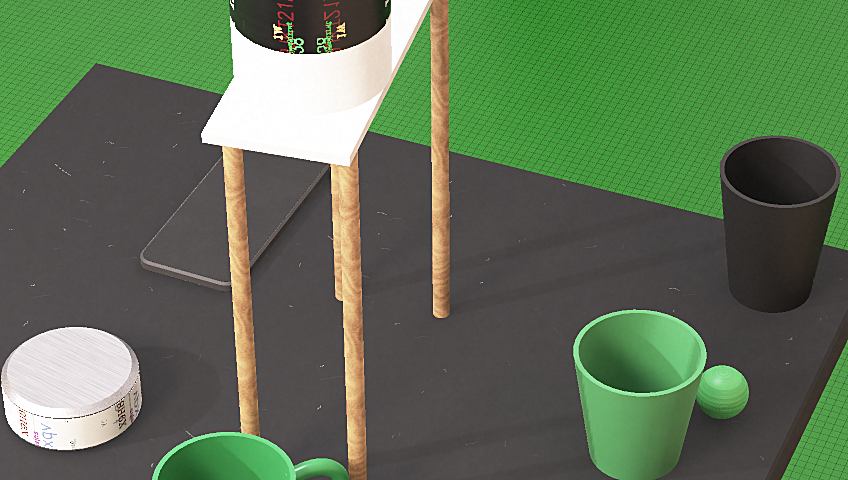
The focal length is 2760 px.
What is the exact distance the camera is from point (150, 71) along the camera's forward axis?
3474 mm

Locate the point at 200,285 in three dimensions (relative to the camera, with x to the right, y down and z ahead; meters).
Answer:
(-0.148, 0.030, 1.823)

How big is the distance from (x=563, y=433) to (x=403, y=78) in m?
1.78

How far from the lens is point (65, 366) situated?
1706 millimetres

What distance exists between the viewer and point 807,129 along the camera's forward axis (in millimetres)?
3365

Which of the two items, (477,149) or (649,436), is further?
(477,149)

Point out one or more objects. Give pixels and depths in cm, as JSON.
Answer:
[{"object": "ball", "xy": [722, 392], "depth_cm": 169.4}, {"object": "phone", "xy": [205, 225], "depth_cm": 186.0}]

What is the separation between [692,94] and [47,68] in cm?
81.1

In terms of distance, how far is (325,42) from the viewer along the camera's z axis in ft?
4.81

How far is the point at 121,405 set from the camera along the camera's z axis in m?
1.69

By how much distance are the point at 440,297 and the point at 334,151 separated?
33.1cm

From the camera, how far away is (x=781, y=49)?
350.1cm

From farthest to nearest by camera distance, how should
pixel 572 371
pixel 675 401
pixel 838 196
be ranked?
pixel 838 196
pixel 572 371
pixel 675 401

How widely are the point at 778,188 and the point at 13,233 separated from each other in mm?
515

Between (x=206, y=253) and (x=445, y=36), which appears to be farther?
(x=206, y=253)

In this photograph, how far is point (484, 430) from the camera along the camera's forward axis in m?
1.71

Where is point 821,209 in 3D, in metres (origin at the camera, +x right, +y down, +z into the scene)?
(0.251, -0.019, 1.740)

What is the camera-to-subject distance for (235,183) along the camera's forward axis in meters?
1.52
